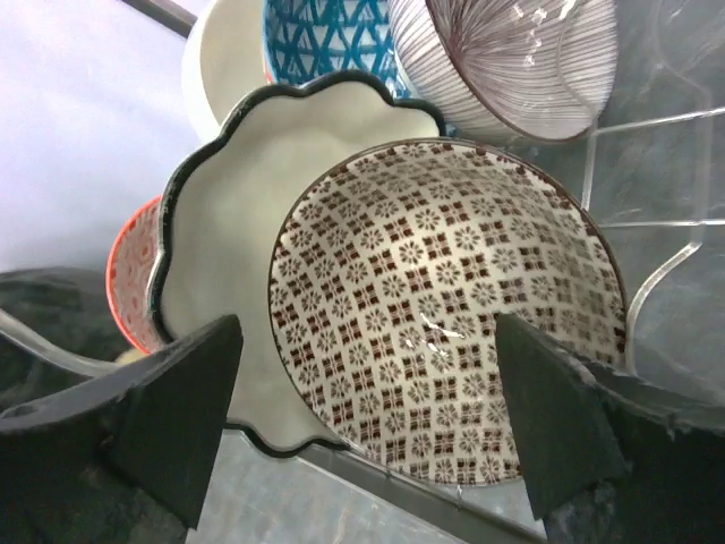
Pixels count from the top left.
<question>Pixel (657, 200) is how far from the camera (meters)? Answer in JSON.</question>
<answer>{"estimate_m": 0.200}</answer>
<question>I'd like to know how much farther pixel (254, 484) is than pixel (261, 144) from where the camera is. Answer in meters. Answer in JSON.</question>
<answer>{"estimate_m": 0.192}</answer>
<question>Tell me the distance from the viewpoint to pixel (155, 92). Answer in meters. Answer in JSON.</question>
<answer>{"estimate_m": 0.464}</answer>
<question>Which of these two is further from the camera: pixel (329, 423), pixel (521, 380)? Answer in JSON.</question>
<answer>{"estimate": "pixel (329, 423)"}</answer>
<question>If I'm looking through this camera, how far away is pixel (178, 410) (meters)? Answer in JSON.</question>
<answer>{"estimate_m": 0.103}</answer>
